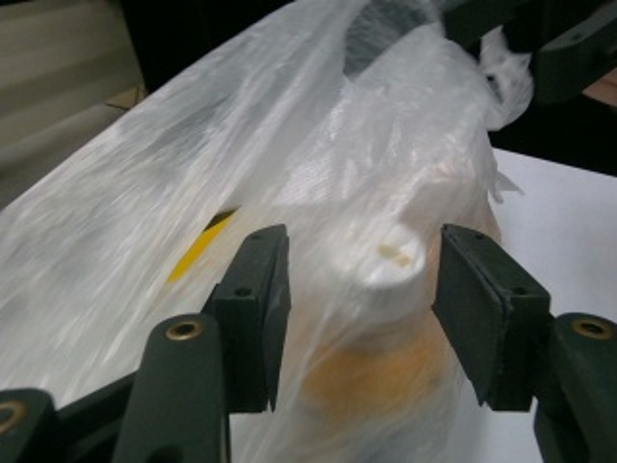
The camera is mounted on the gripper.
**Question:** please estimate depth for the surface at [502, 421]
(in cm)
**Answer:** 24.8cm.

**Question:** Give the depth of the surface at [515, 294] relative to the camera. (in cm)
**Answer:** 7.2cm.

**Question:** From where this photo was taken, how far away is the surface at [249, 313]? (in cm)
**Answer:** 7.2cm.

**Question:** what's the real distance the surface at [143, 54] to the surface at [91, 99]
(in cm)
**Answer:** 51.4cm.

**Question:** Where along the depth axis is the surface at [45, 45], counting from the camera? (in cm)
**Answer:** 147.8cm.

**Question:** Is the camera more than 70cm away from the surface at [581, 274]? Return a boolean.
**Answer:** False

